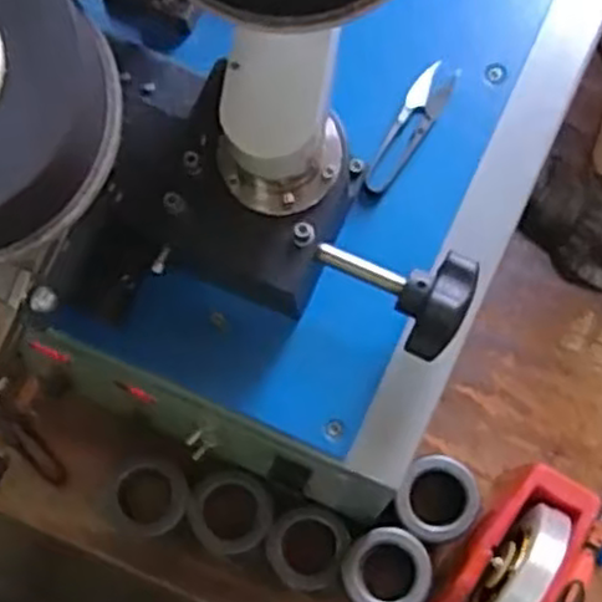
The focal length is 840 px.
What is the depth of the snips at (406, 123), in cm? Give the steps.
Opposite edges: (444, 62), (369, 199)
Physical size ~ 10.4 cm
Apparent size = sqrt((444 - 369)**2 + (199 - 62)**2) = 156 px
Depth = focal length * physical size / apparent size = 840 * 10.4 / 156 = 56.0 cm
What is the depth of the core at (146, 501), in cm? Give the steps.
Opposite edges: (110, 492), (190, 492)
Physical size ~ 6.8 cm
Apparent size = 190 - 110 = 80 px
Depth = focal length * physical size / apparent size = 840 * 6.8 / 80 = 71.4 cm
